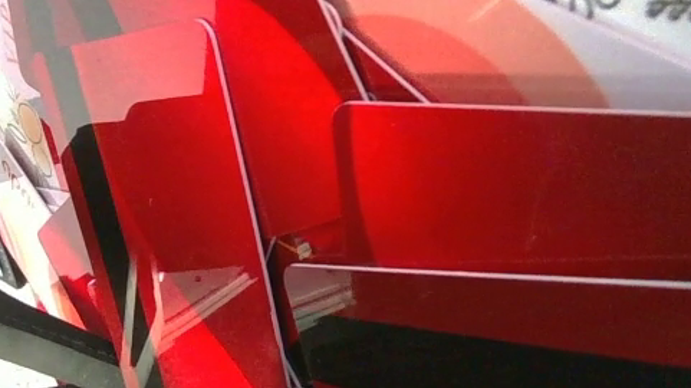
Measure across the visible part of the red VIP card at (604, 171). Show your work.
Actual span ≈ 1.4 cm
Opposite edges: (600, 276), (607, 111)
Span in the image = √((607 − 600)² + (276 − 111)²) = 165 px
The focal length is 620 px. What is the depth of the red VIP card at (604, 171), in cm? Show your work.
Distance from the camera = focal length × actual span / span in the image = 620 × 1.4 / 165 = 5.3 cm
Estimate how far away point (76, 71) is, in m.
0.111
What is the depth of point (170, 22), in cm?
8.5
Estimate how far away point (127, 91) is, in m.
0.099
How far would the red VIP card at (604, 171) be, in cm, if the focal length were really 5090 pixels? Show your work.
Distance from the camera = focal length × actual span / span in the image = 5090 × 1.4 / 165 = 43.2 cm
